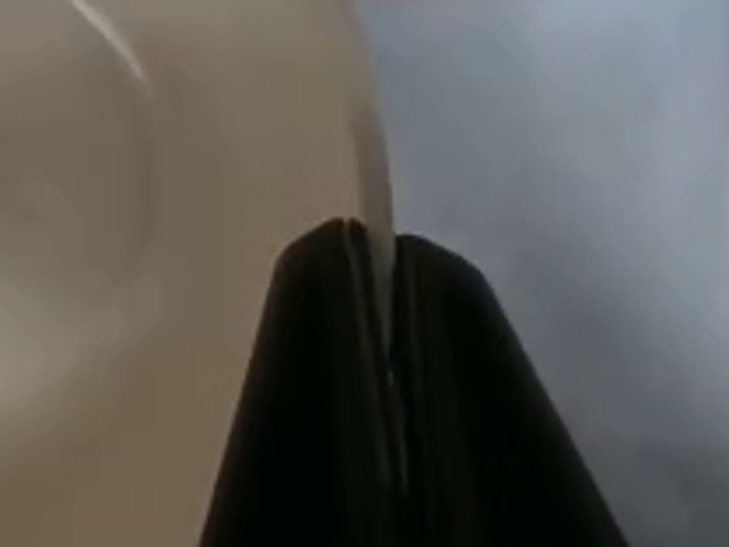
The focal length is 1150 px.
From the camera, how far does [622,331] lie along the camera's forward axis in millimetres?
661

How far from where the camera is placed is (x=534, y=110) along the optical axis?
64.7 centimetres

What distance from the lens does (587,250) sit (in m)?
0.656

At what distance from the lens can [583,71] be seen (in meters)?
0.639

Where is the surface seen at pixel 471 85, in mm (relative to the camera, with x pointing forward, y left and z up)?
(650, -59, 105)

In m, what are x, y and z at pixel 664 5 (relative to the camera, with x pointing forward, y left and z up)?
(0.625, -0.159, 0.144)

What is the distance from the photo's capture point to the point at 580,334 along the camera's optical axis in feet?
2.183

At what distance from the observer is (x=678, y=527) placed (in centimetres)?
67.6

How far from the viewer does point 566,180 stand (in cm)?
65.1

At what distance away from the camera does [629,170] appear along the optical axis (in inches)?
25.42

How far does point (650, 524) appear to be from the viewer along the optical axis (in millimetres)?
678
